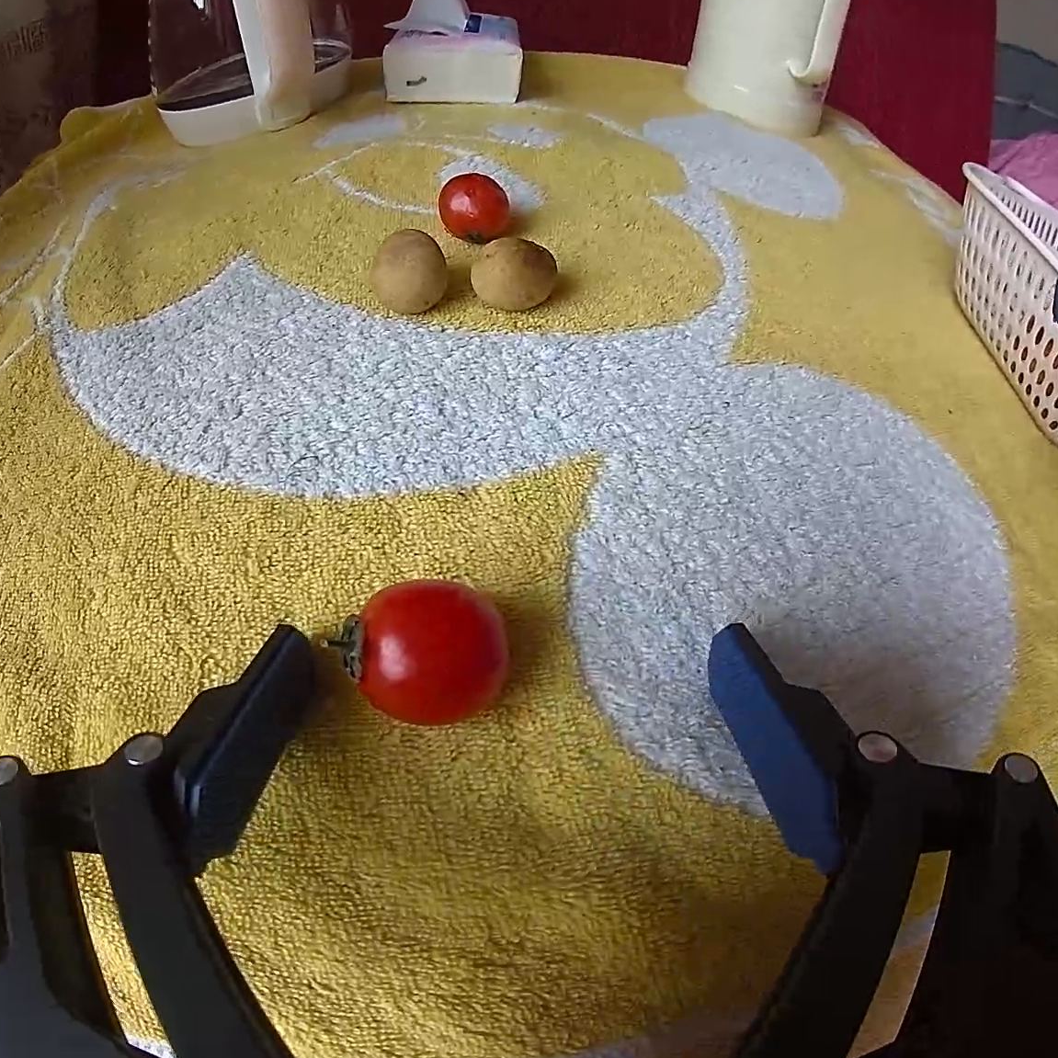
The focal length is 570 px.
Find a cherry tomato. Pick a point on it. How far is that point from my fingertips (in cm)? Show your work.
Where the fingertips would meet: at (508, 626), depth: about 13.1 cm
Cherry tomato: at (426, 654), depth: about 9.5 cm
Forward = object depth - fingertip depth = 9.5 - 13.1 = -3.6 cm
Right of the fingertips: about -1.4 cm
Down from the fingertips: about -0.4 cm
Total distance = sqrt(forward^2 + right^2 + down^2) = sqrt((-3.6)^2 + (-1.4)^2 + (-0.4)^2) = 3.9 cm
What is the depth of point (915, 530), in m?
0.139
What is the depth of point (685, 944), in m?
0.076
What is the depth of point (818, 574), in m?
0.131
